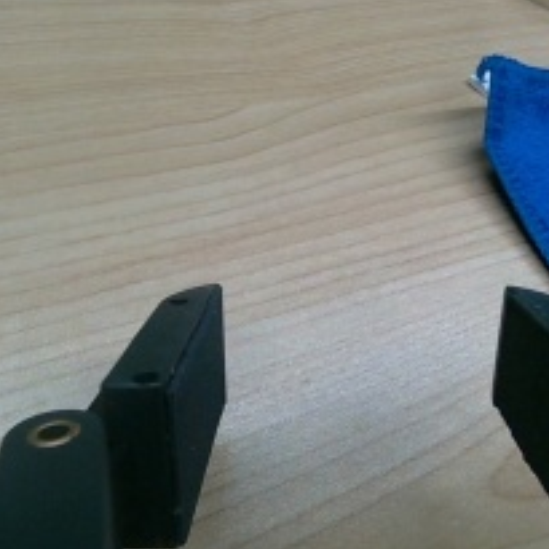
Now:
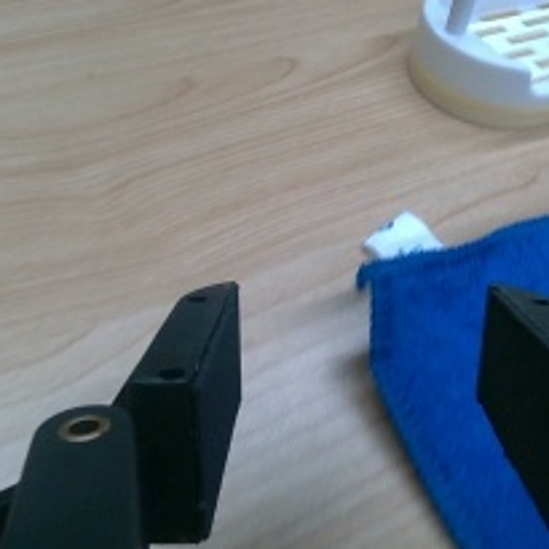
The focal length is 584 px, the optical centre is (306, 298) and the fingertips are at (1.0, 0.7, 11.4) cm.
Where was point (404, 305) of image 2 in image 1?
[511, 107]
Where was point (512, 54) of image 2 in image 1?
out of view
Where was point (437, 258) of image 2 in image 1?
[539, 75]
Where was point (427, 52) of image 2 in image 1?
out of view
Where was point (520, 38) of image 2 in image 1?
out of view
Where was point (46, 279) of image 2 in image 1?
[205, 71]
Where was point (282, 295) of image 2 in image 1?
[401, 105]
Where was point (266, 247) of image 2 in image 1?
[386, 73]
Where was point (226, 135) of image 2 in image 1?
out of view
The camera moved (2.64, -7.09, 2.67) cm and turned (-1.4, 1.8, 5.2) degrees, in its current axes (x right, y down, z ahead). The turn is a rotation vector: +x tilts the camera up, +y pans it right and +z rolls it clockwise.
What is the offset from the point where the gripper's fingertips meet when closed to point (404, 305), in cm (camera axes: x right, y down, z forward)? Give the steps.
In image 1: (511, 107)
Lens distortion: small
Corrected for the turn = (511, 107) rotated by (1.4, -1.8, -5.2) degrees = (474, 76)
Parallax in y = 76 - 305 = -229 px
Pixels from centre = 76 - 298 = -222 px
Depth = (focal length * move down - pixels from centre * move ahead) / parallax = (584 * (-7.09) - (-222) * 2.67) / (-229) = (-4140.56 - (-592.74)) / (-229) = -3547.82 / (-229) = 15.5 cm
Right of the camera = (x - centre x) * depth / focal length = (404 - 306) * 15.5 / 584 = 2.6 cm
Down from the camera = (y - centre y) * depth / focal length = (305 - 298) * 15.5 / 584 = 0.2 cm
From the fingertips = (right, down, depth) - fingertips = (2.6, 0.2, 15.5) - (1.0, 0.7, 11.4) = (1.6, -0.5, 4.1) cm
Between the fingers? no
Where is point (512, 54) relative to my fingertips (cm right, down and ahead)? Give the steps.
In image 1: out of view, so can't triangulate
Depth by eye ≈ 22.8 cm
Right of the camera = (x - centre x) * depth / focal length = (512 - 306) * 22.8 / 584 = 8.0 cm
Down from the camera = (y - centre y) * depth / focal length = (54 - 298) * 22.8 / 584 = -9.5 cm
From the fingertips = (right, down, depth) - fingertips = (8.0, -9.5, 22.8) - (1.0, 0.7, 11.4) = (7.0, -10.2, 11.4) cm
Between the fingers? no
